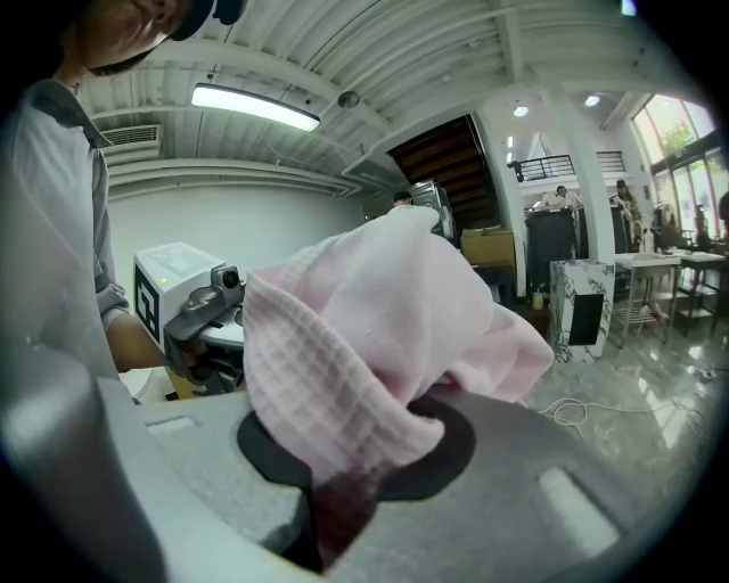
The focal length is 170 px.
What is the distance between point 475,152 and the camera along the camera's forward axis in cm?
187.1

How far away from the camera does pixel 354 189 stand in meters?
3.15

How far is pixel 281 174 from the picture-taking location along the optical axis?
6.754 feet

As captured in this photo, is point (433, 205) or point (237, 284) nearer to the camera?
point (237, 284)

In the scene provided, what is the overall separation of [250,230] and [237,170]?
2.742 ft

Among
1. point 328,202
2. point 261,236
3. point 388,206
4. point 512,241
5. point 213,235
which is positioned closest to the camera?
point 512,241

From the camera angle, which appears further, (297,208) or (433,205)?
(297,208)

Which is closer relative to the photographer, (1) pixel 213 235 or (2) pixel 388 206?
(1) pixel 213 235

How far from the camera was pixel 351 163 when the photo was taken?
2.48 metres

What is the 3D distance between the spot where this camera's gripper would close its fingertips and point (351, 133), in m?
2.87

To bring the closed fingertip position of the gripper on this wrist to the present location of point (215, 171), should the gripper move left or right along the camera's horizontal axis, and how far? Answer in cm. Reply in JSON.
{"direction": "left", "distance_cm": 170.5}

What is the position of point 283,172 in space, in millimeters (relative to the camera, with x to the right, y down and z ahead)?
(-1099, -1633, 2064)

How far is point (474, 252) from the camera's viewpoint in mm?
1662

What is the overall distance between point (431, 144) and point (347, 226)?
2150 mm

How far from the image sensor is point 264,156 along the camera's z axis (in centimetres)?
195.1

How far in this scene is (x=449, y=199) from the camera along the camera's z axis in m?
2.88

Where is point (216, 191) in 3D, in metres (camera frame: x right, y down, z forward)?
(-1.960, -1.305, 1.765)

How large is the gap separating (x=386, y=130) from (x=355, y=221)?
6.657 ft

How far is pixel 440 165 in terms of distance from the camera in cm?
226.8

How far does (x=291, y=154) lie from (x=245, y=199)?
956mm

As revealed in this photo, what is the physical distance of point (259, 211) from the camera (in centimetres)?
222.8

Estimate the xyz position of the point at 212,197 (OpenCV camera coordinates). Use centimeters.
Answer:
(-199.0, -120.7, 173.0)

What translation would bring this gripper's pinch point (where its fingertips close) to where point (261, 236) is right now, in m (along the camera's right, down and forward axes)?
(-1.441, -0.798, 2.160)

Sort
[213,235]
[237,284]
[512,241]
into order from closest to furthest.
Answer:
[237,284]
[512,241]
[213,235]

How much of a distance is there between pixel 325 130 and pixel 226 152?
4.419 feet

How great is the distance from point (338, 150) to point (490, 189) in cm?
266.3
